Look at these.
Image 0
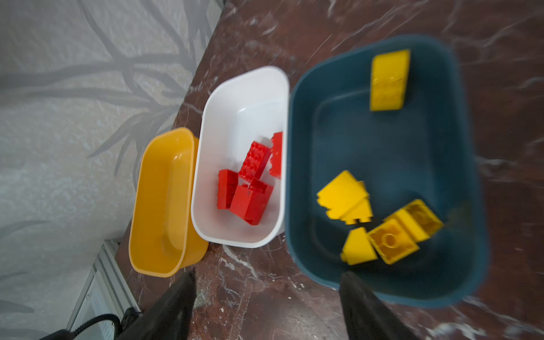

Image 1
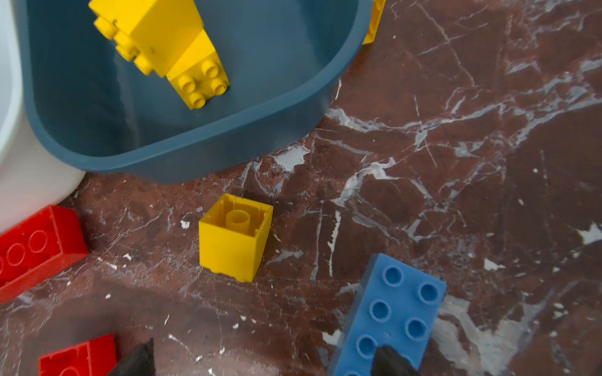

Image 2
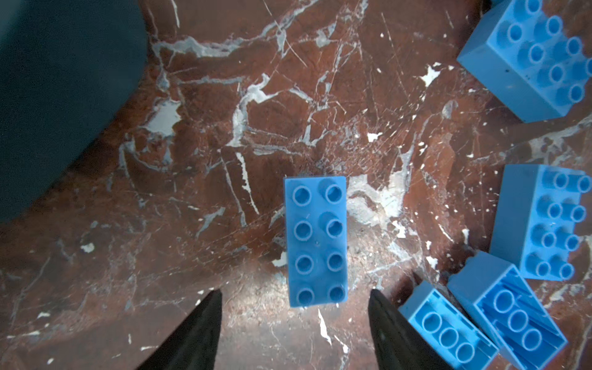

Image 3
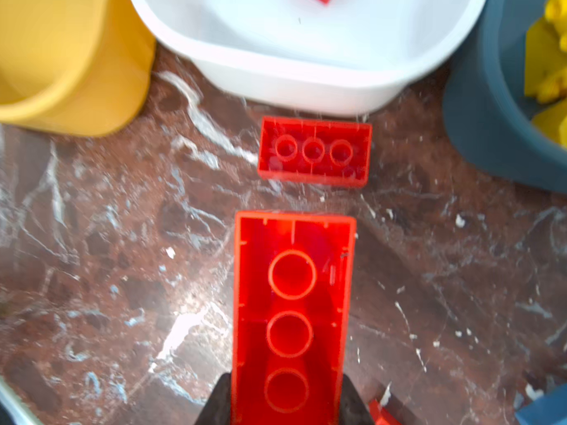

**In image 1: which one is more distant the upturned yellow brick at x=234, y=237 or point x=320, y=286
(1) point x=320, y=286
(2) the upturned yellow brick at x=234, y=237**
1

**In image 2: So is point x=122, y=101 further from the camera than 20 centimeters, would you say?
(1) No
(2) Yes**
1

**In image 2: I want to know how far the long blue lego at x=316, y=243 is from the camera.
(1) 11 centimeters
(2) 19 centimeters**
1

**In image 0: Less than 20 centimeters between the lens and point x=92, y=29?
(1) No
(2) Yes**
1

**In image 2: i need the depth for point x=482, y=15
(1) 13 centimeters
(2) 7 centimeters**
1

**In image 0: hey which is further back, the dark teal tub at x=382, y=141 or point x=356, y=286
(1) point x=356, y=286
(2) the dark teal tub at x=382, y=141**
2

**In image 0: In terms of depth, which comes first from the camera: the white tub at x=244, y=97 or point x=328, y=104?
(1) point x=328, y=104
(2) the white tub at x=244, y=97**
1

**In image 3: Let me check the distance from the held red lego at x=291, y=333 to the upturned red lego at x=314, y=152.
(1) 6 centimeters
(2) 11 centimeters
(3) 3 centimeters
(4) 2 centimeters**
2

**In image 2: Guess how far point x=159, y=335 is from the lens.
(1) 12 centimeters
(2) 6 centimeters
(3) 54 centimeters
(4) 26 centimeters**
1

